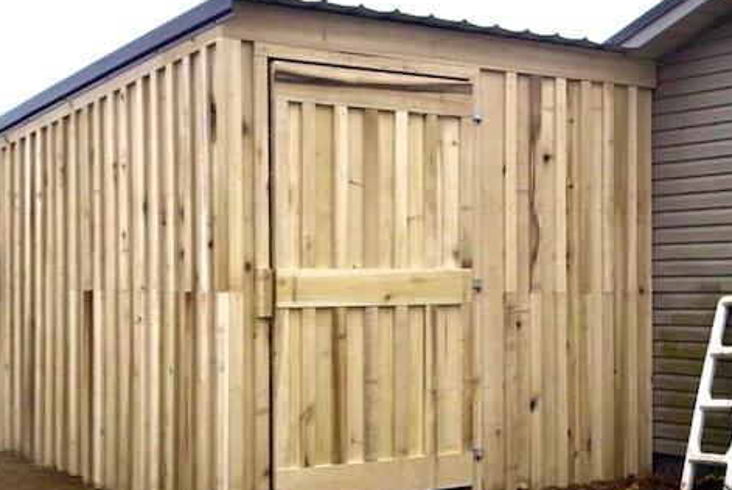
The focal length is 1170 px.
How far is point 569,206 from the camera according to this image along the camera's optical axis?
8.32 m

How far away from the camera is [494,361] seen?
791 centimetres

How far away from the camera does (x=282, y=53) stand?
7.08 m

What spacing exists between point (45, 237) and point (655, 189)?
5077 mm

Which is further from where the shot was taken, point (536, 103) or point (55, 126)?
point (55, 126)

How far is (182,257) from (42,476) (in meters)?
2.98

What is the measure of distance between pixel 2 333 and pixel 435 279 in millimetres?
5358

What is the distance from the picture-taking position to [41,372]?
33.3 feet

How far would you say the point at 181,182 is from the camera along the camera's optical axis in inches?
294

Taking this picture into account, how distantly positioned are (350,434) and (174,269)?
5.11 feet

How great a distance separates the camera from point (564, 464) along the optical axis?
822cm

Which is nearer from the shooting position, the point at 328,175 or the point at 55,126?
the point at 328,175

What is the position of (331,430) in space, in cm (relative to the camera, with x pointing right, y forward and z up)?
(-21, 722, -115)

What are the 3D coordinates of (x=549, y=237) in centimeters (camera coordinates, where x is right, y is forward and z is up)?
(129, 822, 5)

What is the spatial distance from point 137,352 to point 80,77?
2.29 metres

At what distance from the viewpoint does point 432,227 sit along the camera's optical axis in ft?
25.1

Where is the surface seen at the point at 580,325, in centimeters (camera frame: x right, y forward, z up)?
(154, 835, -58)

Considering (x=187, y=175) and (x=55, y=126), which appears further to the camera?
(x=55, y=126)

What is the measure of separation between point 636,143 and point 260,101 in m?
3.12

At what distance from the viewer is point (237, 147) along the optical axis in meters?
6.94

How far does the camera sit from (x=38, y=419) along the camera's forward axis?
1020cm
